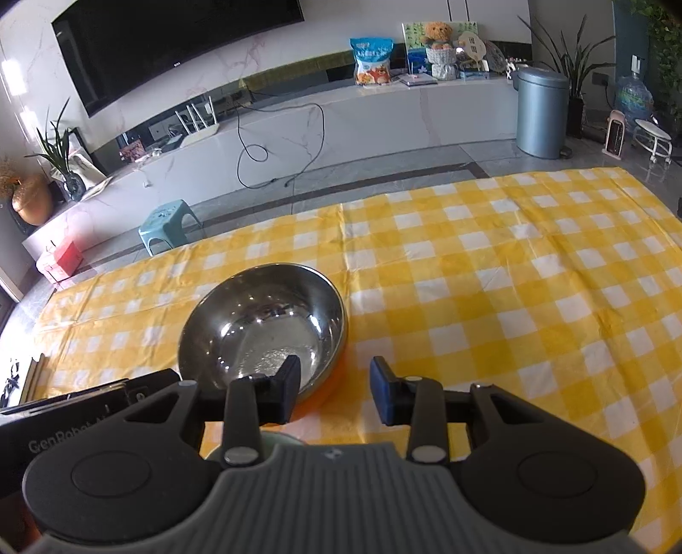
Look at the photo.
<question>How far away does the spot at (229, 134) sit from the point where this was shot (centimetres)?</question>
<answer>The range from the camera to the spot at (229, 134) is 118.8cm.</answer>
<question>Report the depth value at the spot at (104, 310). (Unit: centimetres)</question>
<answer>Along the camera's viewing axis, the spot at (104, 310) is 37.8cm out.</answer>
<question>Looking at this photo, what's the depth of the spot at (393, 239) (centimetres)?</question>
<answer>The spot at (393, 239) is at a depth of 33.7cm.</answer>
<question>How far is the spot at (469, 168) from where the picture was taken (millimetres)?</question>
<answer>From the lens, the spot at (469, 168) is about 1138mm away.</answer>
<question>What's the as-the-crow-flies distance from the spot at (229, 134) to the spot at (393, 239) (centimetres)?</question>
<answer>Measured in 3D, the distance from the spot at (229, 134) to the spot at (393, 239) is 115.6cm.</answer>
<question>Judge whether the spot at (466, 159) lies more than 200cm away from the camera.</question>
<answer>No.</answer>
